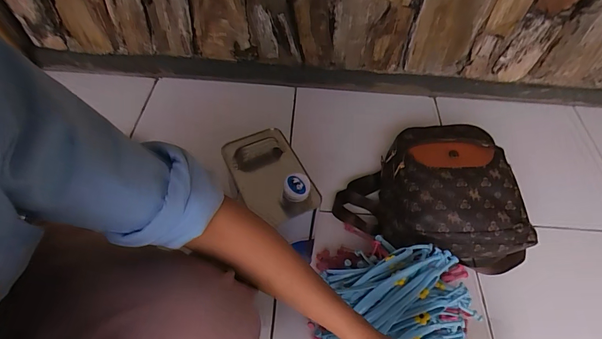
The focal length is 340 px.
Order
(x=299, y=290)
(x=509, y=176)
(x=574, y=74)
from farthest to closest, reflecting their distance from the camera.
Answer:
(x=574, y=74) > (x=509, y=176) > (x=299, y=290)

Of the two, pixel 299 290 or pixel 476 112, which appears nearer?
pixel 299 290

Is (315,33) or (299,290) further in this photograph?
(315,33)

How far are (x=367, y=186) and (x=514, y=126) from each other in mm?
506

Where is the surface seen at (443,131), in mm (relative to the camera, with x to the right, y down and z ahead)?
(302, -81, 723)

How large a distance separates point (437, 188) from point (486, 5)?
0.46 m

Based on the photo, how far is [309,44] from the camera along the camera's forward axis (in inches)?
34.38

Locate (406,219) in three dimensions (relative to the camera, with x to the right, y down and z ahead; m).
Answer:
(0.194, 0.092, 0.628)

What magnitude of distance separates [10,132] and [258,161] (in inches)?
14.57

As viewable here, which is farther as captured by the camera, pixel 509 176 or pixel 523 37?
pixel 523 37

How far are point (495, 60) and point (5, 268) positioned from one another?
1013 mm

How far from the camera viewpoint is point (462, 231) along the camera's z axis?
595mm

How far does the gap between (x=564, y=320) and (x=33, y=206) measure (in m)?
0.83

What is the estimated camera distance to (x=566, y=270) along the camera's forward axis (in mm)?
690

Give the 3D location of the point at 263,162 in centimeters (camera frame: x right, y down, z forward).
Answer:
(-5.9, -1.1, 54.0)

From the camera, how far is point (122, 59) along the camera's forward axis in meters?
0.91

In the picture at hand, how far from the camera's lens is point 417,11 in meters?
0.80

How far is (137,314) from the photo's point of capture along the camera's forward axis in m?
0.27

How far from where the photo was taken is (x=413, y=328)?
52.1 centimetres

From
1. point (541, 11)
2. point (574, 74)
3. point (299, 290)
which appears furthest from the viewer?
point (574, 74)

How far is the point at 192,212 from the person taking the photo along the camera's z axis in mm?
277

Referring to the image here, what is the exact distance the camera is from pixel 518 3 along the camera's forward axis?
76.8 centimetres

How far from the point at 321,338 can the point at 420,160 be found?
372 mm
